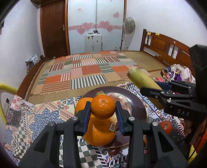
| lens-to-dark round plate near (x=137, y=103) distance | 221 mm |
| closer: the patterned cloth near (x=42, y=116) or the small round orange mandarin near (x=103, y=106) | the small round orange mandarin |
